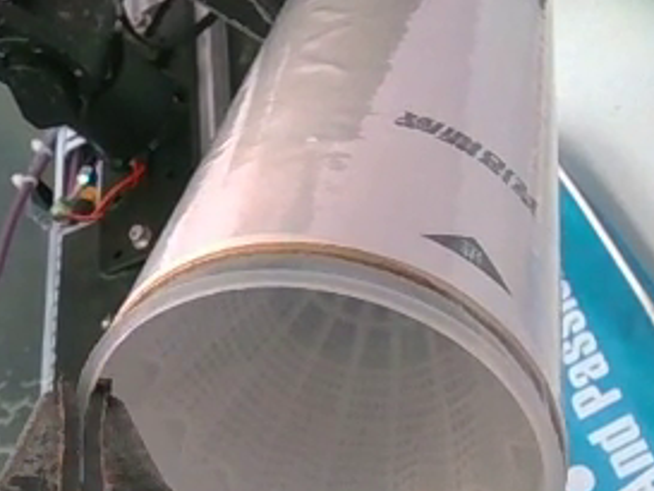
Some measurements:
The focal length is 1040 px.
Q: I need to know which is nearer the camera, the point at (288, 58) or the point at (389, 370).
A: The point at (389, 370)
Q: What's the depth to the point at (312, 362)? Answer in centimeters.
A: 15.8 centimetres
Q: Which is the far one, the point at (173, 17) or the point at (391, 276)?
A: The point at (173, 17)
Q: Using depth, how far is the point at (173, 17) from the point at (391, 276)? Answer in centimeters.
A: 58.3 centimetres
